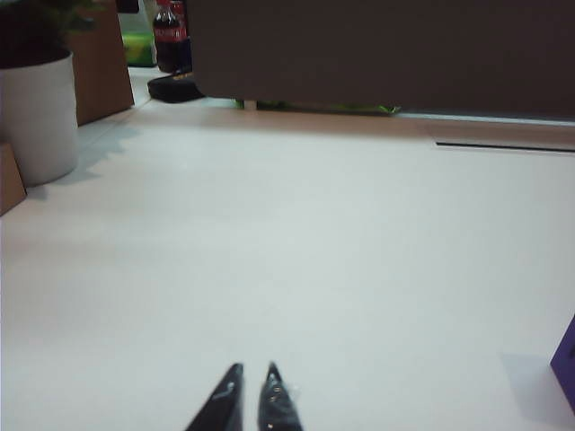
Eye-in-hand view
sensor-to-point at [44, 58] distance - 45.7 cm
range to the cola bottle seen at [169, 37] - 93.2 cm
depth to the white plant pot seen at [36, 118] - 44.1 cm
the point at [248, 165]/the point at [308, 294] farther from lens - the point at [248, 165]
depth margin the point at [13, 92] over the point at [27, 328] - 11.6 cm
d(the white plant pot seen at [36, 118], the cola bottle seen at [169, 37]) - 57.6 cm
farther of the point at [192, 109] and the point at [170, 289] - the point at [192, 109]
